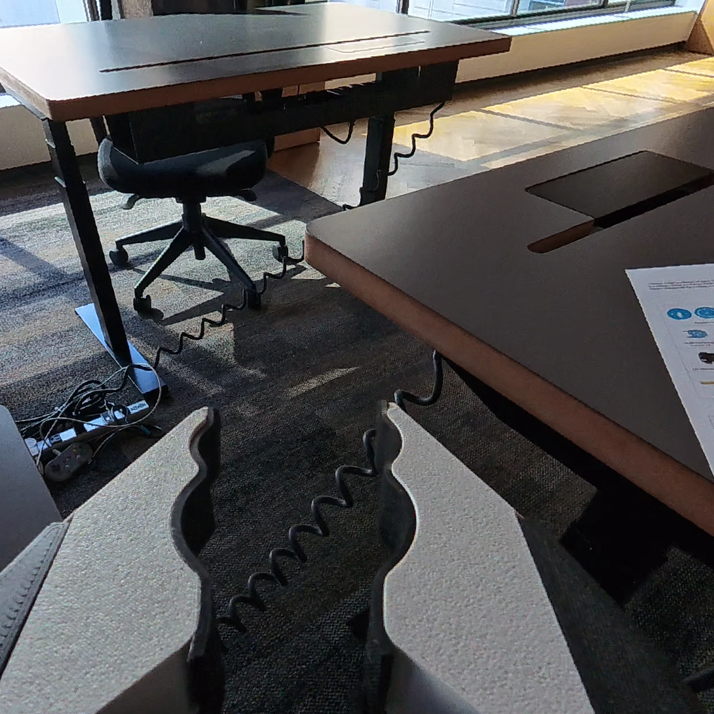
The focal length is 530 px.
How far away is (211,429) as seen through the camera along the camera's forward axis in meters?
0.118

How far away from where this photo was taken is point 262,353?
66.60 inches

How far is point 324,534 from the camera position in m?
1.113

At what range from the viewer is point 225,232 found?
202.4 centimetres

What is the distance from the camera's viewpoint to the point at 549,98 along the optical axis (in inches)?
177.43

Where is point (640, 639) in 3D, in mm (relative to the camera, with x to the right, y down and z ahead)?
(38, 40, 71)

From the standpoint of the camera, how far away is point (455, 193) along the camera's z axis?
65.2 centimetres

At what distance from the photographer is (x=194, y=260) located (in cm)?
215.4

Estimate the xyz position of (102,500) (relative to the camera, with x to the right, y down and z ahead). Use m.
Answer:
(-0.048, 0.027, 0.090)

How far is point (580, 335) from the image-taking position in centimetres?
42.9

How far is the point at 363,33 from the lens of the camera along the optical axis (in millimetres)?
1591

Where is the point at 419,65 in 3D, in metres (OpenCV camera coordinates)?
(0.126, -0.658, 1.437)
